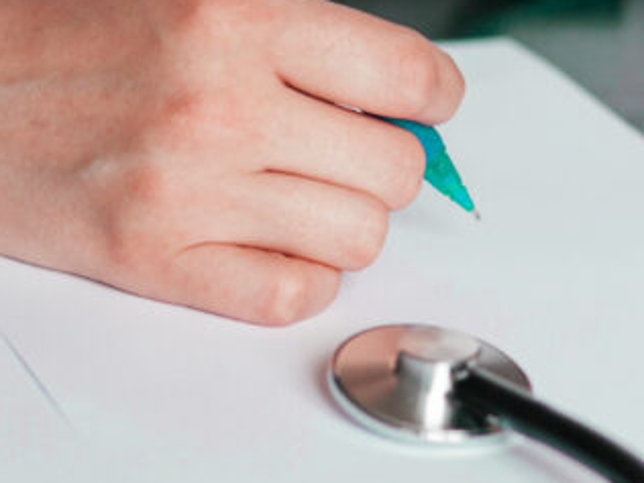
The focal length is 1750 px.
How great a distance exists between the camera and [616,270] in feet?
1.57

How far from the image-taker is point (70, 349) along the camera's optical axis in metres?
0.42

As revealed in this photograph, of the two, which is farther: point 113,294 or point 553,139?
point 553,139

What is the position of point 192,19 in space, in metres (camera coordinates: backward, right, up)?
(-0.45, -0.03, 0.06)

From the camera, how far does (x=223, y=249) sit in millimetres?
444

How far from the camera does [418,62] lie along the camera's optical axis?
0.45m

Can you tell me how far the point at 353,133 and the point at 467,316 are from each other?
0.18 ft

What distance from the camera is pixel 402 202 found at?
0.47 meters

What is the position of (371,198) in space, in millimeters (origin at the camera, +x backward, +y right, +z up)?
(-457, 13, 11)

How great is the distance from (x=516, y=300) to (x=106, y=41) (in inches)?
5.0

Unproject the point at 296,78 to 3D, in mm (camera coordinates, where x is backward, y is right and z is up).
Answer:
(-455, -6, 42)

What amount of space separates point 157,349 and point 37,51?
0.10 meters

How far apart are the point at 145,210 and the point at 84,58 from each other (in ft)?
0.17

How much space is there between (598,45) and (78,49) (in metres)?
0.26

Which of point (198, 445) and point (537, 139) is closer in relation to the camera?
point (198, 445)

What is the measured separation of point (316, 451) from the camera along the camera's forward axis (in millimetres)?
377

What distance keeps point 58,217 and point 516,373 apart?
13 cm

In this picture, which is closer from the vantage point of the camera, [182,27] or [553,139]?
[182,27]

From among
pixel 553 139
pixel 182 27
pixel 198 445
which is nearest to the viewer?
pixel 198 445

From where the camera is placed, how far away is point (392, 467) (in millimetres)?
370

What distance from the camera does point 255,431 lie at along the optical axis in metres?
0.39

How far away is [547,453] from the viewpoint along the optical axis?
0.38 metres

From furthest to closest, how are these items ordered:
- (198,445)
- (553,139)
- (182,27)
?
(553,139) → (182,27) → (198,445)
